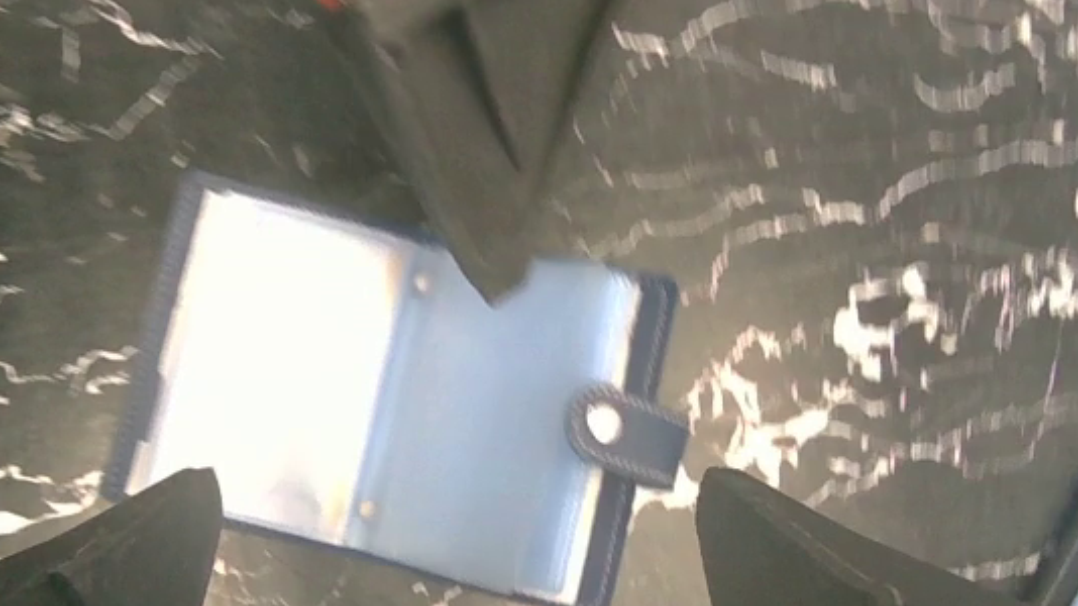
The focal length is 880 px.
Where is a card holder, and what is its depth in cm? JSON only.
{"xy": [426, 429], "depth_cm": 27.7}
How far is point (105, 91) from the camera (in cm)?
27.4
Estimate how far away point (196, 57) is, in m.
0.28
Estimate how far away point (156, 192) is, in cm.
27.3
